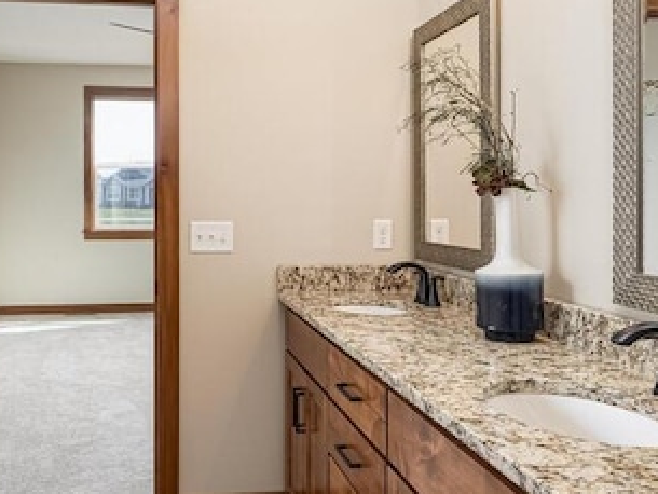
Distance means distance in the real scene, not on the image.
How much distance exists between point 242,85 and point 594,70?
53.4 inches

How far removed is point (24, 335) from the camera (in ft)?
19.6

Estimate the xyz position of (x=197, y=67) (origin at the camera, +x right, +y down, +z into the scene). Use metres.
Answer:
(-0.52, -0.70, 2.65)

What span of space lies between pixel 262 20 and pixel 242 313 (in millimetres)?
1166

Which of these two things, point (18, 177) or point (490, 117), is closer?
point (490, 117)

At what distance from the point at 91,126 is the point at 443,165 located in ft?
17.0

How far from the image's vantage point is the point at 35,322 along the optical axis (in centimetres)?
653

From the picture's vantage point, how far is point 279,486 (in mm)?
2868

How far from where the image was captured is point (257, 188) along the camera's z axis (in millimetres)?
2751

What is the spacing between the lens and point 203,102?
2.67 m

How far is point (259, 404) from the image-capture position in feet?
9.26

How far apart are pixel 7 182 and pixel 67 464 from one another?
14.0 ft

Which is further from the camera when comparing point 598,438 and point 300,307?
point 300,307

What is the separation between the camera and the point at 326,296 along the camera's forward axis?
2792mm

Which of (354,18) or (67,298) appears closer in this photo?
(354,18)

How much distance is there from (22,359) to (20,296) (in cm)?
180

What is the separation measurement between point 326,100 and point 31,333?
4.42 metres

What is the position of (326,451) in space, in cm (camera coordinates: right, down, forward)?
(-2, 61, 215)

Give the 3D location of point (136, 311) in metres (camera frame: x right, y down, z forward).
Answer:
(-2.00, 0.66, 7.12)

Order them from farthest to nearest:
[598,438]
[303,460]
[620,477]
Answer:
[303,460], [598,438], [620,477]

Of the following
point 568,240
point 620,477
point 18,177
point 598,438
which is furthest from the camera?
point 18,177

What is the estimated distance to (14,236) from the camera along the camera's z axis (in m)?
6.68

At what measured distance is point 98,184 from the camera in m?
6.94
